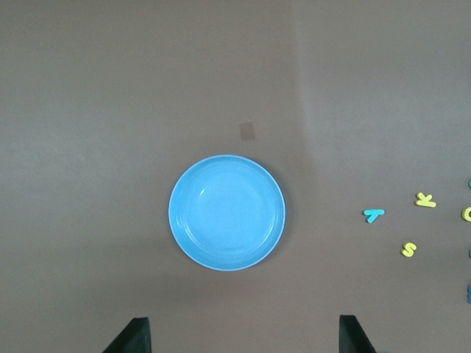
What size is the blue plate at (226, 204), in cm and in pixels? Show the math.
True size ≈ 19.8 cm
Edge pixels: (168, 212), (284, 212)
Size in pixels = 284 - 168 = 116 px
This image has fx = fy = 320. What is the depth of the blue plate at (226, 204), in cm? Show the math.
Depth = focal length * true size / size in pixels = 320 * 19.8 / 116 = 54.6 cm
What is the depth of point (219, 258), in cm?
56.1
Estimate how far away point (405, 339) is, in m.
0.58
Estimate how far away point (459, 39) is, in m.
0.54
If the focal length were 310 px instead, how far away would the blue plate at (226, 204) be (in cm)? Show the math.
Depth = focal length * true size / size in pixels = 310 * 19.8 / 116 = 52.9 cm
